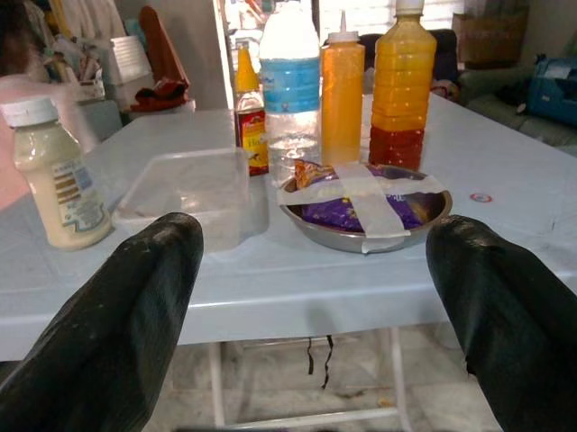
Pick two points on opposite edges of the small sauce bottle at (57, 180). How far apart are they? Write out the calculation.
True size ≈ 13.8 cm
Edges: (23, 100), (86, 246)
Size in pixels = √((86 - 23)² + (246 - 100)²) = 159 px
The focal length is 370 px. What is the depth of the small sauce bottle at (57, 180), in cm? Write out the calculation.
Distance = focal length · true size / size in pixels = 370 · 13.8 / 159 = 32.1 cm
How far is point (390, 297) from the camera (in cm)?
27.1
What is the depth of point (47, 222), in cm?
32.2
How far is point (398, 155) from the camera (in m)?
0.45
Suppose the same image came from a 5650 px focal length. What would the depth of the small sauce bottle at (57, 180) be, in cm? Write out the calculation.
Distance = focal length · true size / size in pixels = 5650 · 13.8 / 159 = 490.4 cm
